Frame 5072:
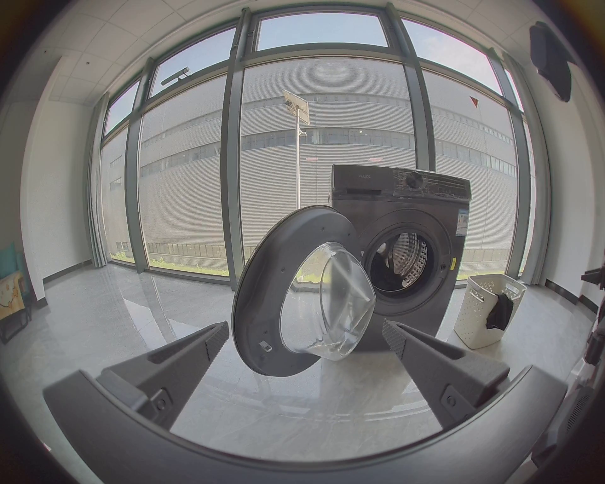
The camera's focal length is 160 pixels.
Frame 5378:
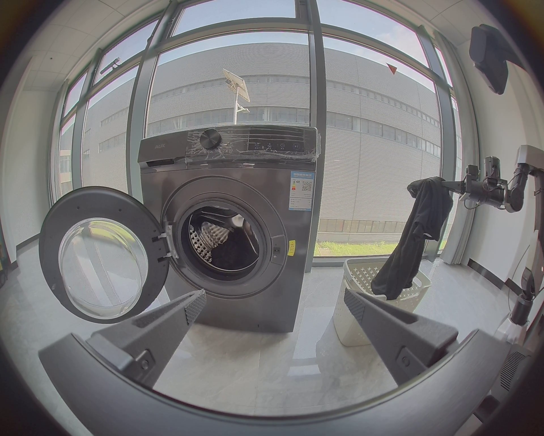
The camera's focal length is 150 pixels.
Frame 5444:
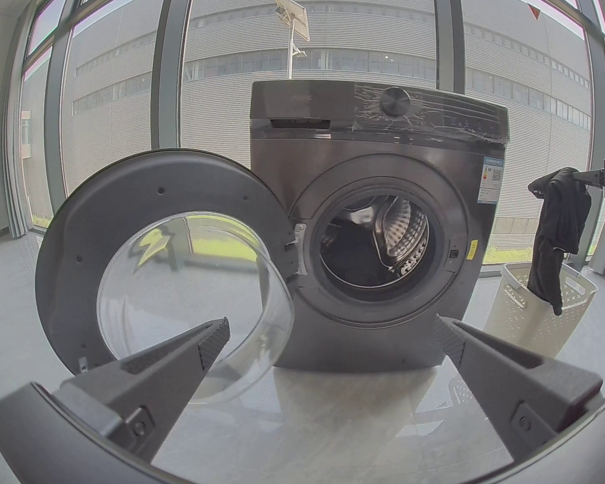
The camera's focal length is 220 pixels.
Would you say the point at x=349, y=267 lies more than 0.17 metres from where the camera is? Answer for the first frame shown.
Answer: Yes.
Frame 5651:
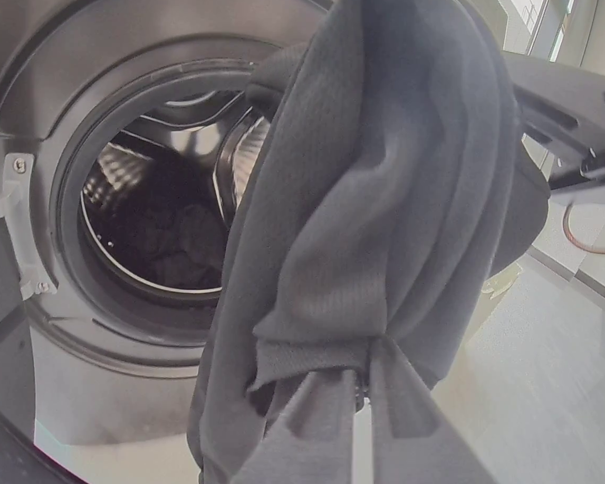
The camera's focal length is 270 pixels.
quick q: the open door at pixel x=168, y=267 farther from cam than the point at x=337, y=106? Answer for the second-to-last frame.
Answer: No.
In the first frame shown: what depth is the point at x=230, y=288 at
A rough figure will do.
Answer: 1.35 metres.
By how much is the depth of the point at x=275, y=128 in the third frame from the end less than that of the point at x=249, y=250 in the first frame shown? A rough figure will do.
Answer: 1.00 metres.
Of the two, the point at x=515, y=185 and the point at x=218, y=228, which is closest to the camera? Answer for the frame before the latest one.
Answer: The point at x=218, y=228.
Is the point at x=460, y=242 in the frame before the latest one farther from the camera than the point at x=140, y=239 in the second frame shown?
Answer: Yes.
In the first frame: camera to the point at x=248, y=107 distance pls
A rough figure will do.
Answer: 1.10 metres.
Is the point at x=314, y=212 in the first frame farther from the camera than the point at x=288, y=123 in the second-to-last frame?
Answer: No.
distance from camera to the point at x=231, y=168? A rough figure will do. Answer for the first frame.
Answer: 1.11 metres.
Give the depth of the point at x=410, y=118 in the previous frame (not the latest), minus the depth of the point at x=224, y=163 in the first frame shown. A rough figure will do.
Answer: -0.72 metres.
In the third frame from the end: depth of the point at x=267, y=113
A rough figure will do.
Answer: 0.90 metres.
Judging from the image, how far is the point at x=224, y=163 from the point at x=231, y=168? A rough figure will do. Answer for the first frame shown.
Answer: 0.06 metres.
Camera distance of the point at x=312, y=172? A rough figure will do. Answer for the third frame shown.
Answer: 0.43 metres.
